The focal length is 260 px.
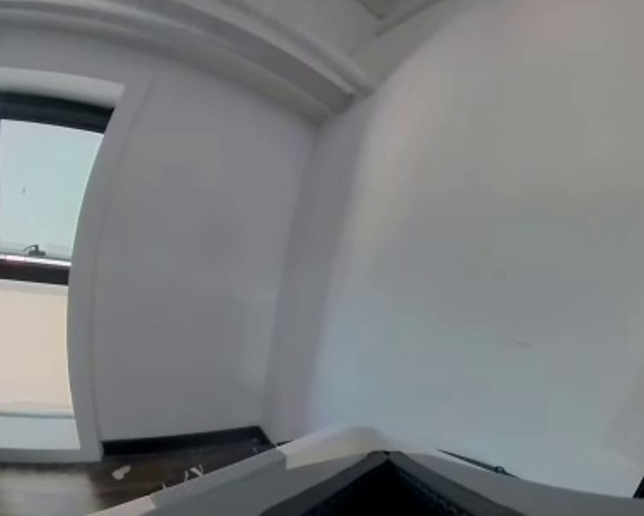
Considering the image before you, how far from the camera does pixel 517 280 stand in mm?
465

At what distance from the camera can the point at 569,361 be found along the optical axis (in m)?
0.322

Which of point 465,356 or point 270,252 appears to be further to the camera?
point 270,252

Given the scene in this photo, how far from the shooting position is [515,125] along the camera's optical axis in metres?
0.553

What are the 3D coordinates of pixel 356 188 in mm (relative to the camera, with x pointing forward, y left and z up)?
(1069, -135, 289)

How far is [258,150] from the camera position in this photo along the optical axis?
56.28 inches

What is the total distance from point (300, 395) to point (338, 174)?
104.6cm

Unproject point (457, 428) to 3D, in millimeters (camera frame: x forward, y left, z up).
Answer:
(474, -321, -411)

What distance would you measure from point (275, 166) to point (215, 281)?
0.696 metres

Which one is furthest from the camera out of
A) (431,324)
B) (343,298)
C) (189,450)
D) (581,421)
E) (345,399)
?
(189,450)

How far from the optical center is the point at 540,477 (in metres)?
0.274

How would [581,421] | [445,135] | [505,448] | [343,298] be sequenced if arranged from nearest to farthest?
1. [581,421]
2. [505,448]
3. [445,135]
4. [343,298]

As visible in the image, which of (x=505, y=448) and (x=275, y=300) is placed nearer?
(x=505, y=448)

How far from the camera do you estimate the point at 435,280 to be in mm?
652

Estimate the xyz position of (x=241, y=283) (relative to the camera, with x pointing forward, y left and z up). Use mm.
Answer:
(1417, 439, -127)

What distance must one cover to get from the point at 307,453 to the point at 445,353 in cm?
53.1

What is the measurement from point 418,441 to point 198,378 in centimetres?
121.2

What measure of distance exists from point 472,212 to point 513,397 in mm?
474

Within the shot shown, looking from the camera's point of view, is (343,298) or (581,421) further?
(343,298)

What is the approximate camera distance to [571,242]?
0.384m

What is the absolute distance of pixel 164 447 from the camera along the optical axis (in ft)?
3.719

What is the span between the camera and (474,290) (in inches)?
21.53

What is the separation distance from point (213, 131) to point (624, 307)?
65.71 inches
